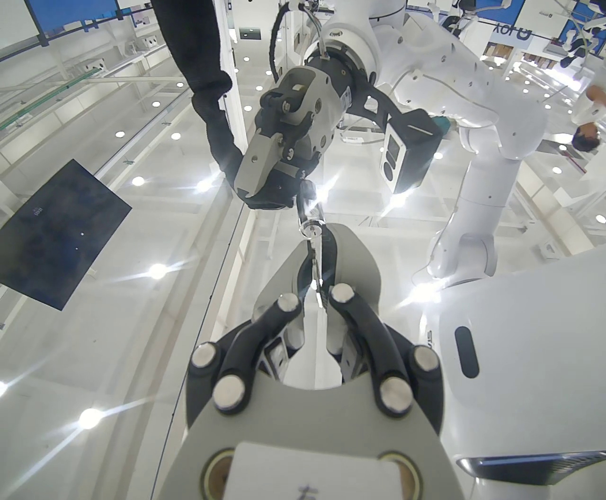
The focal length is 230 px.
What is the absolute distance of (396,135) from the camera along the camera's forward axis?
20.1 centimetres

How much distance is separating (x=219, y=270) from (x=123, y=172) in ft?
9.076

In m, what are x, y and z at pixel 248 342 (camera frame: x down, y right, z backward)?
(0.034, -0.019, -0.072)

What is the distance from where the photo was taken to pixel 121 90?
520.6 cm

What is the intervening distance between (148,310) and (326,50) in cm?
471.5

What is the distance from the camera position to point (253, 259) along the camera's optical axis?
4.632m

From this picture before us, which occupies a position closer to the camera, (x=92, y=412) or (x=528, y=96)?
(x=528, y=96)

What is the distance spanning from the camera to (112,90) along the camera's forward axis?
16.363ft

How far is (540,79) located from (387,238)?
3.729 metres

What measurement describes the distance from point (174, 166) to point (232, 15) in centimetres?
416.9

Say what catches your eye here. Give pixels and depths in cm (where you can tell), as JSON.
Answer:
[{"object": "keyhole", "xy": [311, 228]}, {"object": "key", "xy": [316, 265], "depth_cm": 11.2}]

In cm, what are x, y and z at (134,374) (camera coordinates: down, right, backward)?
(210.8, -264.2, -320.7)

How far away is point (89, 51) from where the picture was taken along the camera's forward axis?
377.3 centimetres

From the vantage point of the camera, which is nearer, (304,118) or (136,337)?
(304,118)

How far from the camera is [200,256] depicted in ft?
14.644

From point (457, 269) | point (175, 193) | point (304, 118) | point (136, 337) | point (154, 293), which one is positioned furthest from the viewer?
point (175, 193)

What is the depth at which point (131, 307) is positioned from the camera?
3.598 meters

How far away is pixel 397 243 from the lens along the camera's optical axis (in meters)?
4.022
